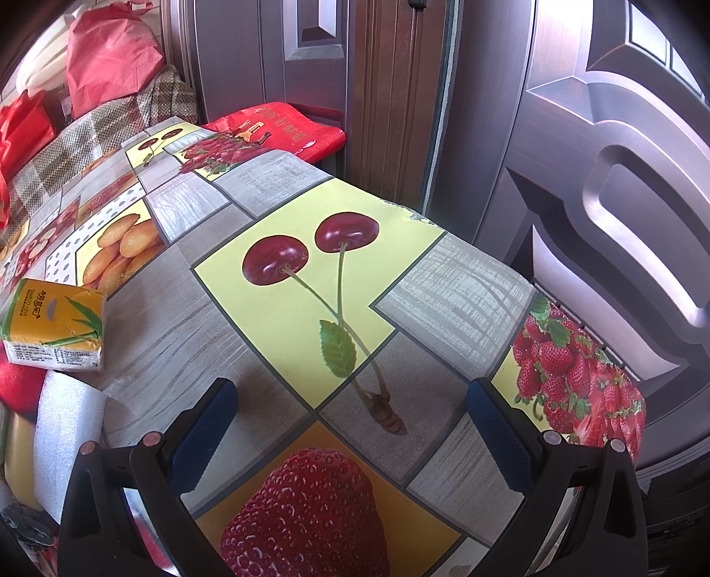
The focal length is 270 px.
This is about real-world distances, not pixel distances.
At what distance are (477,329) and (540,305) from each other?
0.05 meters

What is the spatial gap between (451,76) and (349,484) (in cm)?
32.3

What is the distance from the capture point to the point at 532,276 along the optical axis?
375mm

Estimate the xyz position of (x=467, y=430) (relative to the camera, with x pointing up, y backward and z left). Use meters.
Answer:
(-0.054, -0.098, -0.048)

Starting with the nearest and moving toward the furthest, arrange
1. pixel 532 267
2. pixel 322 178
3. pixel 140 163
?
1. pixel 322 178
2. pixel 140 163
3. pixel 532 267

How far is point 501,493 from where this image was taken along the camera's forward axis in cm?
8.0

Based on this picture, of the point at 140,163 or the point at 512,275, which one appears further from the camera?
the point at 140,163

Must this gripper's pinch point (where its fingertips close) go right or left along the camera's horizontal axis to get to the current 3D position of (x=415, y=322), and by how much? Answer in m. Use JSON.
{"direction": "right", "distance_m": 0.029}

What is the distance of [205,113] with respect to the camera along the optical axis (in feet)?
1.66

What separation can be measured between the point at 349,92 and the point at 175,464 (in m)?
0.56

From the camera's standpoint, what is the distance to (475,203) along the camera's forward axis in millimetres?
376

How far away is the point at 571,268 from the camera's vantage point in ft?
1.03

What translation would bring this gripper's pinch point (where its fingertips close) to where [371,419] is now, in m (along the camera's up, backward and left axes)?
(-0.011, 0.026, -0.007)

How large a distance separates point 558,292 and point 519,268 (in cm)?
8.0

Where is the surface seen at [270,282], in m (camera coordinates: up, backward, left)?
(0.010, -0.145, 0.045)

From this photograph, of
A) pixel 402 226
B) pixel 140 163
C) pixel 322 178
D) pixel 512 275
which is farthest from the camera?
pixel 140 163

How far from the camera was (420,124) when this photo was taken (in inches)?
9.29

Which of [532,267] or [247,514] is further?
[532,267]

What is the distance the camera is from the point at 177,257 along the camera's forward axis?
15.8 centimetres

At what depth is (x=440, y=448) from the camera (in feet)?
0.31

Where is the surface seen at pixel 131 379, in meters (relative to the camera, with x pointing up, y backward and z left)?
(-0.043, -0.108, 0.119)

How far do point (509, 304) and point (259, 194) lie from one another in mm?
188

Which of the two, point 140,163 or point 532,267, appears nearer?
point 140,163

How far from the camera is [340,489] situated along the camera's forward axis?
86 mm

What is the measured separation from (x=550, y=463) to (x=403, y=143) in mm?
311

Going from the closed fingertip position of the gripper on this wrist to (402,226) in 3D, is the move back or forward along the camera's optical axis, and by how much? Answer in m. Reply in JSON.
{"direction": "forward", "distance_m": 0.037}

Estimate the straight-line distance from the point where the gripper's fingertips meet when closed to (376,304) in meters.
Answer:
0.04
